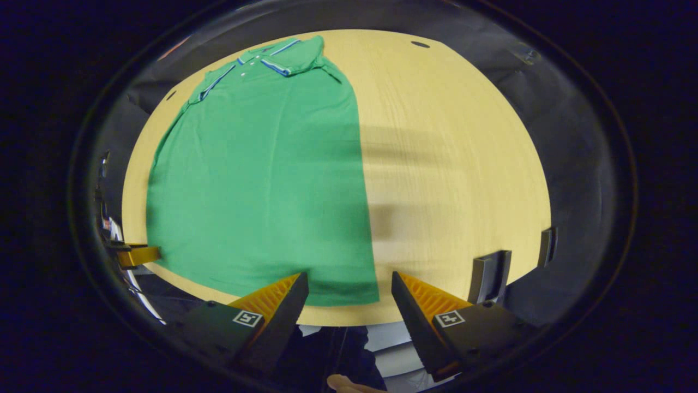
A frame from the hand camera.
1. depth from camera for the spot at (x=436, y=224)
15.8 centimeters
2. Tell me the distance from the camera to the spot at (x=364, y=265).
15.2 centimeters
3. Is the spot at (x=227, y=266) nearer to the camera than the spot at (x=307, y=103), or the other way round?
the spot at (x=227, y=266)
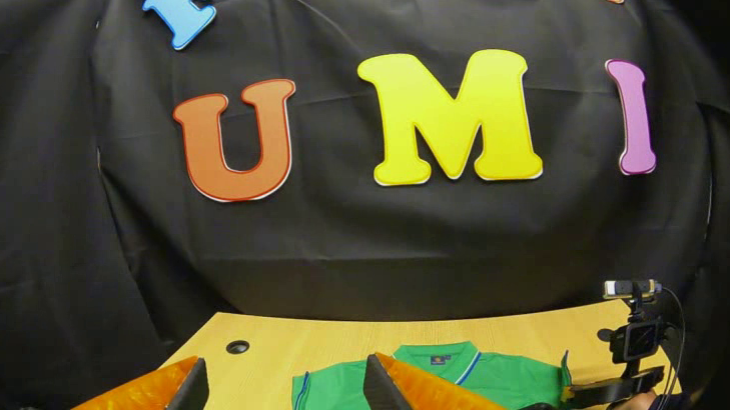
4. depth from camera for the spot at (x=254, y=2)
59.3 centimeters
5. Tell me the distance from the camera to the spot at (x=42, y=224).
43.8 centimeters
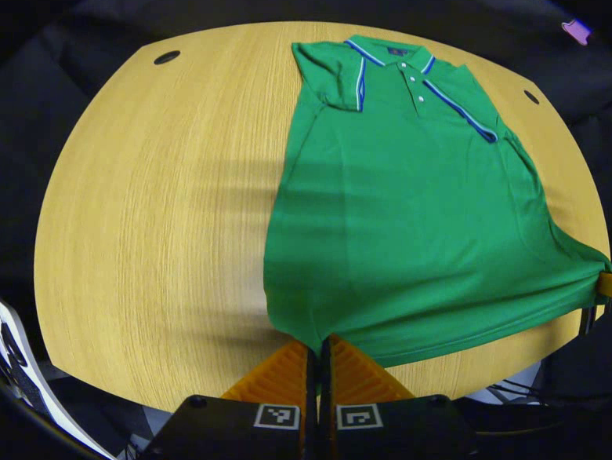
6. depth from camera for the spot at (x=200, y=306)
20.4 centimeters
7. Tell me the distance from the camera to the spot at (x=533, y=229).
22.9 centimeters
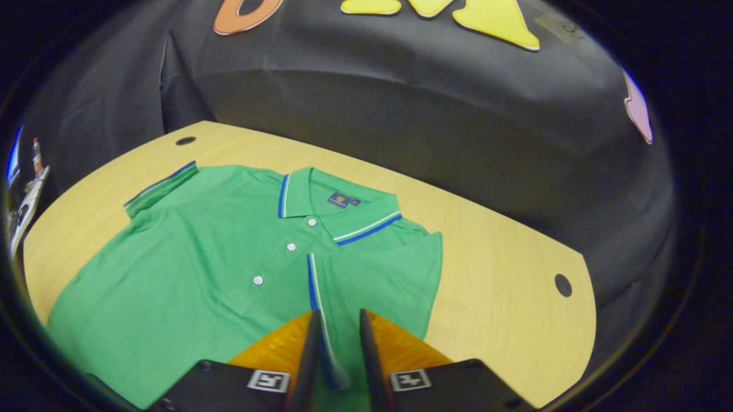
8. depth from camera for the spot at (x=304, y=195)
29.7 centimeters
9. Tell me the distance from the camera to the spot at (x=269, y=71).
37.4 centimeters
